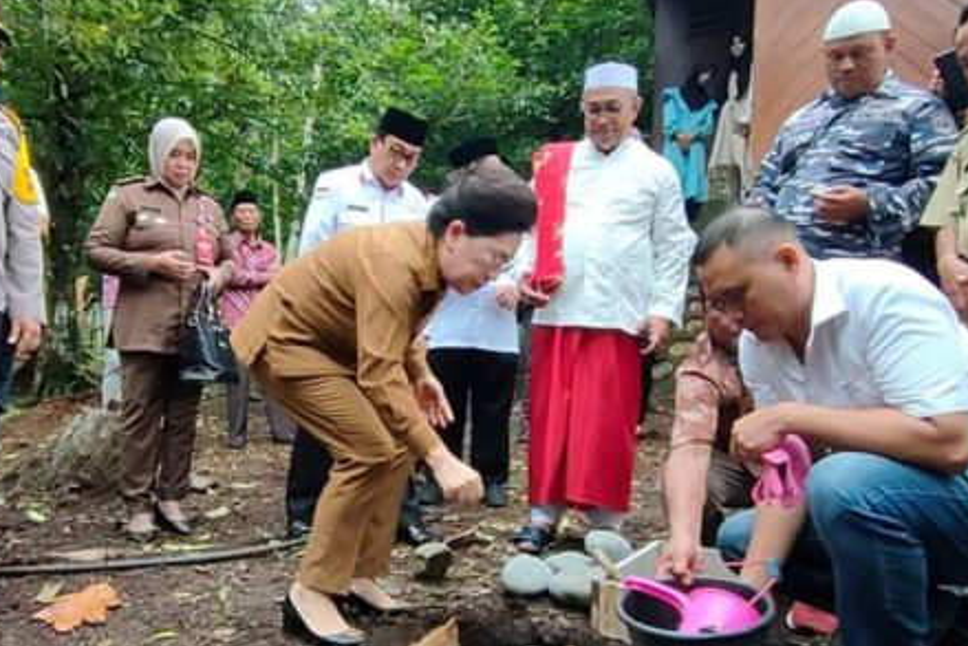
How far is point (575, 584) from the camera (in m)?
3.162
